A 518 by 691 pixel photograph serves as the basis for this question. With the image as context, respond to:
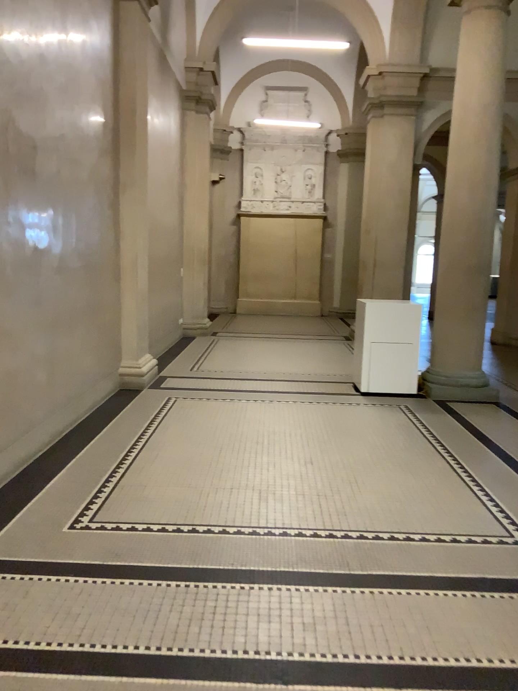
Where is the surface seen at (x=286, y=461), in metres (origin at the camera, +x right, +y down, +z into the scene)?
(0.18, 0.83, 4.00)

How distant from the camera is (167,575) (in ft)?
8.31

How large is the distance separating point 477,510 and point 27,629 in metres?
2.43

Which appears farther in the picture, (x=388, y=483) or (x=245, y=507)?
(x=388, y=483)

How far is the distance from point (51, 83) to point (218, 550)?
3.31m

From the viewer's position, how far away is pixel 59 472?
370cm

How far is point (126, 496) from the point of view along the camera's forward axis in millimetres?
3348

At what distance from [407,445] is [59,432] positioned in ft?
8.91

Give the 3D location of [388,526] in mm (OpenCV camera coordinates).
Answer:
(688, 980, 3055)

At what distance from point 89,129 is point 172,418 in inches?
99.2

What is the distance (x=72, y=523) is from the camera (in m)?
3.00

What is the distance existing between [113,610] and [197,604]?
33cm

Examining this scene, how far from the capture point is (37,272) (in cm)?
389

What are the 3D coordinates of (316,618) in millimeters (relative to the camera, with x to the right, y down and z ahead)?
(221, 1092, 2266)

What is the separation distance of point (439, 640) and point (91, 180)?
14.1ft

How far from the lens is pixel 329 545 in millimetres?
2836

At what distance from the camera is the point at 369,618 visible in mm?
2281

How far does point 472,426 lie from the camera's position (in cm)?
494

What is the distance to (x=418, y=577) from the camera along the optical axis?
2576 millimetres
